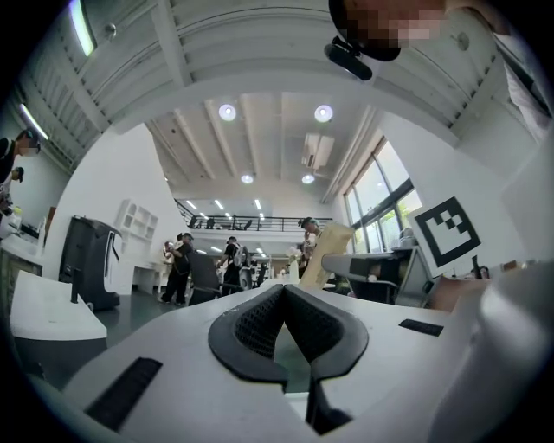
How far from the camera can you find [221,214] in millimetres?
6861

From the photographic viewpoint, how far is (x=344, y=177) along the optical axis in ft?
16.287

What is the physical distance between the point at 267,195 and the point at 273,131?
2.923m

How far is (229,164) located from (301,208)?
407.2 cm

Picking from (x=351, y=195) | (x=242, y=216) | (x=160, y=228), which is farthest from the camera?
(x=242, y=216)

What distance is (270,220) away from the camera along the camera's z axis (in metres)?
6.226

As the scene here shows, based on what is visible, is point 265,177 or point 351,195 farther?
point 265,177

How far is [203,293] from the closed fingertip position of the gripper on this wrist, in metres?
1.407

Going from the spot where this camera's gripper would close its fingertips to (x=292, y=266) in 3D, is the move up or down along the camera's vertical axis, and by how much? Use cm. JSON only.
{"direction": "down", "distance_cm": 33.9}

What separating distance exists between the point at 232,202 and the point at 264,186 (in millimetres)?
1848

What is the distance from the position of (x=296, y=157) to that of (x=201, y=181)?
521.4 centimetres

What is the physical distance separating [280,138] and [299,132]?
2.481ft

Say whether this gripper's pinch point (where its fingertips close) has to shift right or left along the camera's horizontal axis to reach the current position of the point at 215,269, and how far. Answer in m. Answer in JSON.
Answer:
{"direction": "left", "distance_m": 0.831}

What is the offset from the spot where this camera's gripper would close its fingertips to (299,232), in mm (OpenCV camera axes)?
(828, 449, 5555)

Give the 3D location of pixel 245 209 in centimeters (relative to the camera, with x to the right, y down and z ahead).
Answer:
(-179.7, -57.7, 667.3)

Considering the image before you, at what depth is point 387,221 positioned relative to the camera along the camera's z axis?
3.192 metres

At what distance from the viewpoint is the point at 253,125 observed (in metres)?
4.224

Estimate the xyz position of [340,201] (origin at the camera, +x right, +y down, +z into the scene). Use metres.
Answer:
(2.778, -0.905, 5.657)

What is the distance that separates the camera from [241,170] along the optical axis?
20.920 feet

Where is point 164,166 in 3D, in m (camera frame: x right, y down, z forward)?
(-5.863, -2.757, 5.066)

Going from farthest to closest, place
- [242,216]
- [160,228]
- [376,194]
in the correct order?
[242,216], [376,194], [160,228]

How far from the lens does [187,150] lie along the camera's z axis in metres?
4.788

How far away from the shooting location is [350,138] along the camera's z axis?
160.39 inches

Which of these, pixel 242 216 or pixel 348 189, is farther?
pixel 242 216

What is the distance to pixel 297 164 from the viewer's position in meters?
5.733

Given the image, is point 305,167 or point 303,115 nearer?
point 303,115

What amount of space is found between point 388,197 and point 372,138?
1.817 m
